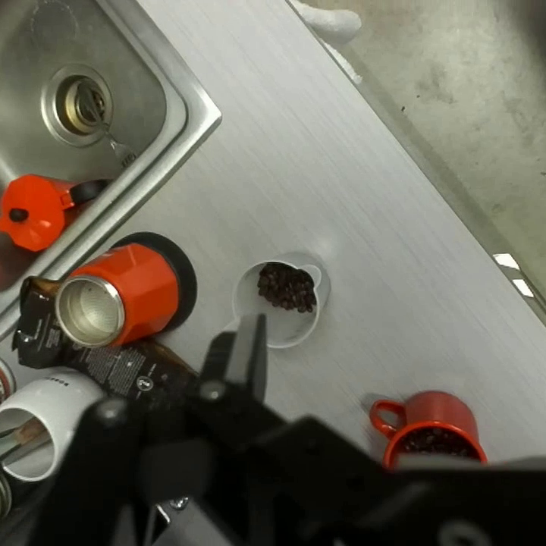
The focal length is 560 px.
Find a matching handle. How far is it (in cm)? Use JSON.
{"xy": [391, 406], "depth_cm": 59.3}
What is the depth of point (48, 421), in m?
0.55
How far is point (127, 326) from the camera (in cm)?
53.5
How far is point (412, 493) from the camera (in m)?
0.08
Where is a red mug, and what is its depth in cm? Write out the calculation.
Location: (432, 410)
Endpoints: (379, 431), (476, 425)
Apparent size = √((476 - 379)² + (431 - 425)²) = 97 px
Real size ≈ 9.5 cm
Depth = focal length · real size / apparent size = 560 · 9.5 / 97 = 54.8 cm
